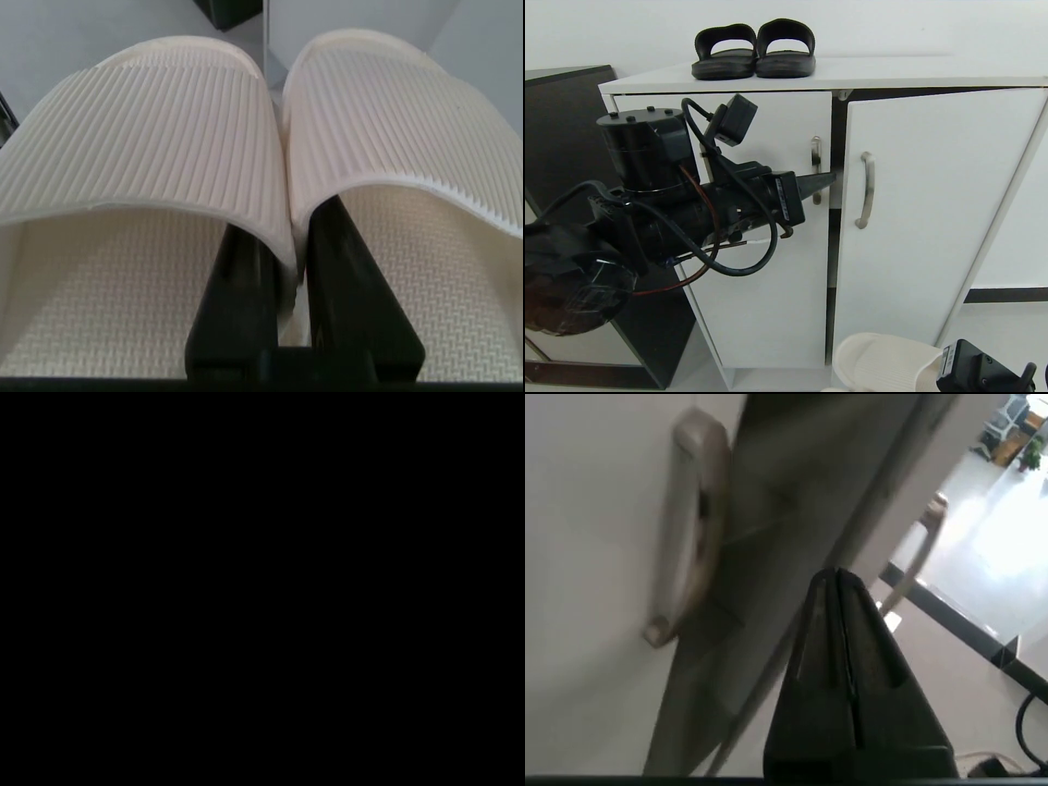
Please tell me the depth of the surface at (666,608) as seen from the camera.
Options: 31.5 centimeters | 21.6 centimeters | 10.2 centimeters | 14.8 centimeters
14.8 centimeters

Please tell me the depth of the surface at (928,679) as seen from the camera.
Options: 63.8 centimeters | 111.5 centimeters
111.5 centimeters

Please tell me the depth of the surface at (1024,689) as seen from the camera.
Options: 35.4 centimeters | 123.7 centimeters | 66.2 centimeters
123.7 centimeters

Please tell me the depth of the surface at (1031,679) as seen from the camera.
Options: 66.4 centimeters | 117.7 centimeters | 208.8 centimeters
117.7 centimeters

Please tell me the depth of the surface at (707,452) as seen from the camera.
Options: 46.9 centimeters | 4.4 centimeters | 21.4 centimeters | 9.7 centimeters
9.7 centimeters

